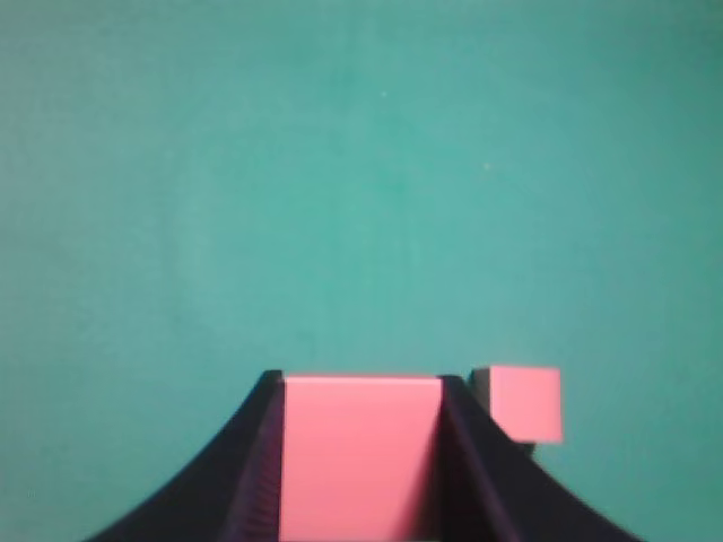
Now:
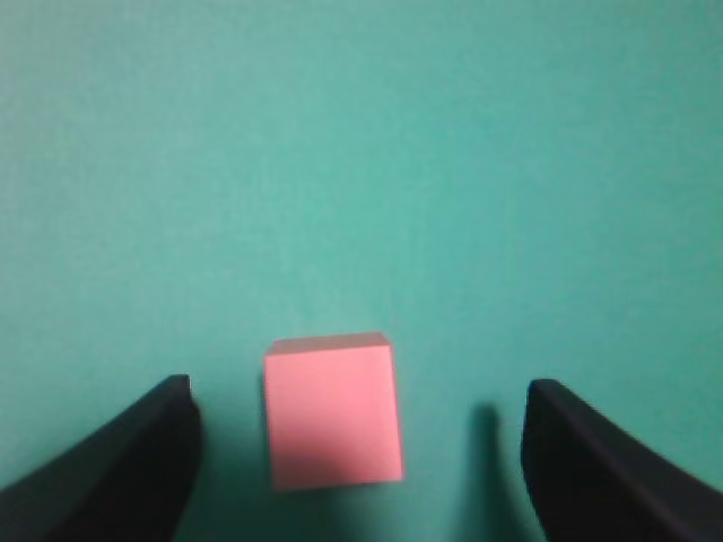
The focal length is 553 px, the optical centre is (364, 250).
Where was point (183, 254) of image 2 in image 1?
[431, 285]
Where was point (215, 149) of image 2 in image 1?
[449, 232]
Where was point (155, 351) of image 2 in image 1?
[413, 335]
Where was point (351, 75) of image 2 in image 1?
[524, 199]
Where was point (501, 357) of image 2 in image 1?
[606, 362]
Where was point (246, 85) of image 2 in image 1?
[467, 200]
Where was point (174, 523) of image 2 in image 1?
on the gripper
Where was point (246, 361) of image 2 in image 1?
[463, 346]
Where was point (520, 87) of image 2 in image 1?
[618, 214]
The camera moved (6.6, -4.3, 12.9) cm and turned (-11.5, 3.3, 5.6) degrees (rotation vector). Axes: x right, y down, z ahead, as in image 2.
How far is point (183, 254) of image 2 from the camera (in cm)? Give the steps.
In image 1: (431, 285)
Lens distortion: small
With the camera's turn undone = (431, 285) rotated by (11.5, -3.3, -5.6) degrees = (397, 169)
Shift in x = 397 - 183 = 214 px
Pixels from centre = 397 - 364 = 33 px
Depth = (focal length × move right - pixels from centre × move ahead) / shift = (553 × 6.6 - 33 × 12.9) / 214 = (3649.8 - 425.7) / 214 = 3224.1 / 214 = 15.1 cm
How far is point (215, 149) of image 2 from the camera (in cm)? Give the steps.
In image 1: (449, 232)
Lens distortion: small
With the camera's turn undone = (449, 232) rotated by (11.5, -3.3, -5.6) degrees = (411, 112)
Shift in x = 411 - 215 = 196 px
Pixels from centre = 411 - 364 = 47 px
Depth = (focal length × move right - pixels from centre × move ahead) / shift = (553 × 6.6 - 47 × 12.9) / 196 = (3649.8 - 606.3) / 196 = 3043.5 / 196 = 15.5 cm
